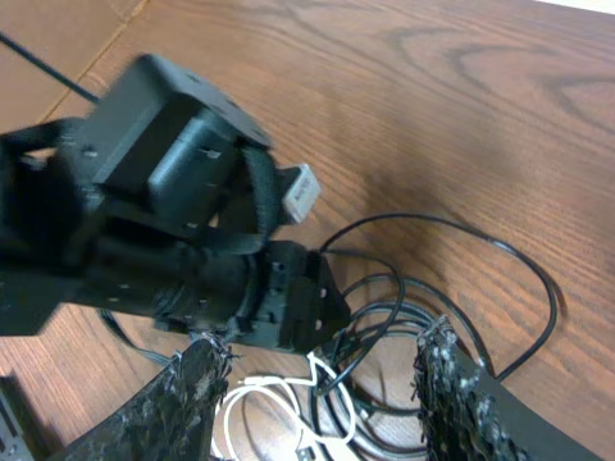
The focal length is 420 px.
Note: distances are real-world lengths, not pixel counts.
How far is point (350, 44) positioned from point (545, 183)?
1.002 feet

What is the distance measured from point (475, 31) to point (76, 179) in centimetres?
47.1

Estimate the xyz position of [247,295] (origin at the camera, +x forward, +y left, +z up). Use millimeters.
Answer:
(251, 36, -39)

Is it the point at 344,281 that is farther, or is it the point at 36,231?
the point at 344,281

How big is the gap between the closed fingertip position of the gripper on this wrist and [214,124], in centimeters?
11.7

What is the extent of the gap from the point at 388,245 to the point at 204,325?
0.758 feet

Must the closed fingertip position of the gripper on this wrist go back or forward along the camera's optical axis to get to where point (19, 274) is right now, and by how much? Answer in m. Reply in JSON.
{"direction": "forward", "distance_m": 0.050}

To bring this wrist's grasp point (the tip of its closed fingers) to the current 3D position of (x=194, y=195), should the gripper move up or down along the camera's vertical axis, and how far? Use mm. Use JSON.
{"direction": "up", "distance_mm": 50}

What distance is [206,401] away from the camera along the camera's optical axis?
89 mm

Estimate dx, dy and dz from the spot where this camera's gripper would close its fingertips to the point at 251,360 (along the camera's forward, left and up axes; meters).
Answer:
(0.331, 0.057, -0.098)

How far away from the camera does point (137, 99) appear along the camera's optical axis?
0.163 m

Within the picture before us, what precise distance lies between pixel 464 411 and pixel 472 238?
343mm

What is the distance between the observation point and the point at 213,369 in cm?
9.4

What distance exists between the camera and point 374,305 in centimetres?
39.6

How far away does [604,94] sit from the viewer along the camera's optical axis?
39.4 cm

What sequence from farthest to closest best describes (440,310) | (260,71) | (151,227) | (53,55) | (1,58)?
(53,55) → (1,58) → (260,71) → (440,310) → (151,227)

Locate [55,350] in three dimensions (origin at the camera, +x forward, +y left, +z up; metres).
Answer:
(0.531, 0.321, -0.153)

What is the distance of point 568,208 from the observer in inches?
14.44

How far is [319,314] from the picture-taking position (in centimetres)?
28.8

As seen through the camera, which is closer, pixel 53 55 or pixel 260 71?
pixel 260 71

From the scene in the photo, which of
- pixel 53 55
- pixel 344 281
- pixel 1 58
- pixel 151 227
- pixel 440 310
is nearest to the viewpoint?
pixel 151 227

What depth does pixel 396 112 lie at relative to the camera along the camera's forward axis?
1.557 feet

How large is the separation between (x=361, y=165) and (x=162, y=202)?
0.316 metres

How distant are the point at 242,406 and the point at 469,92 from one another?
0.405 meters

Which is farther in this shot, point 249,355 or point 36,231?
point 249,355

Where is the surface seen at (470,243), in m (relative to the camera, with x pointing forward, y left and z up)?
(0.387, -0.153, -0.013)

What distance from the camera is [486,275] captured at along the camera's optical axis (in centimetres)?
37.2
